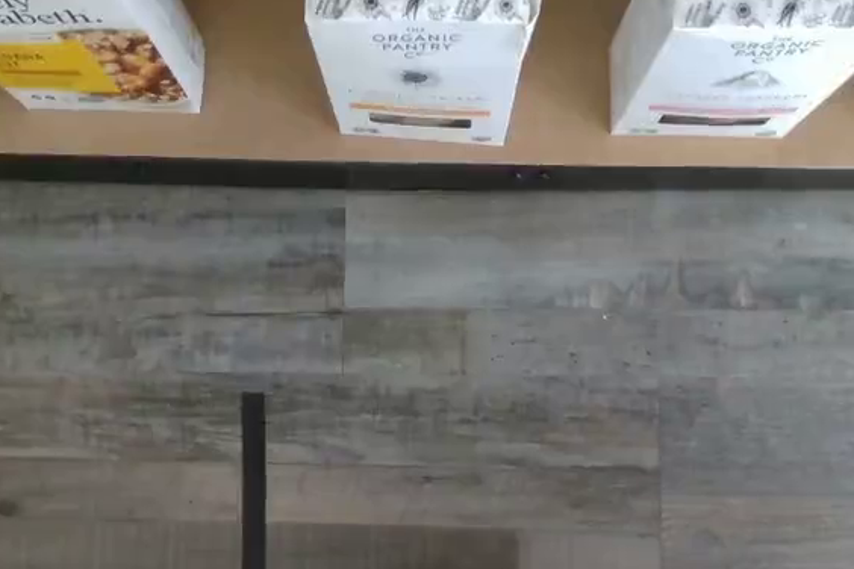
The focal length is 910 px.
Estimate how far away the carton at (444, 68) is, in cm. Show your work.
Actual size ≈ 11.8 cm
Opposite edges: (321, 68), (520, 68)
Size in the image = 520 - 321 = 199 px
Distance from the camera = focal length * actual size / size in the image = 910 * 11.8 / 199 = 54.0 cm
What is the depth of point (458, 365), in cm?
72.1
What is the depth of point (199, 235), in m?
0.74
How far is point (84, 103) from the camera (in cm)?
66.3
